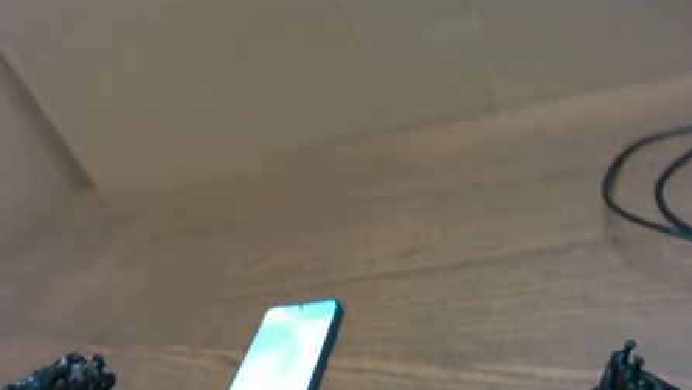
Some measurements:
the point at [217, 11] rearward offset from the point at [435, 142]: 9.3 centimeters
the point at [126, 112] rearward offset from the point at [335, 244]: 37.7 centimeters
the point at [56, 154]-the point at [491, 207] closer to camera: the point at [491, 207]
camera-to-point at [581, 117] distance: 52.2 centimeters
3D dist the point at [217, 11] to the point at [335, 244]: 39.5 centimeters
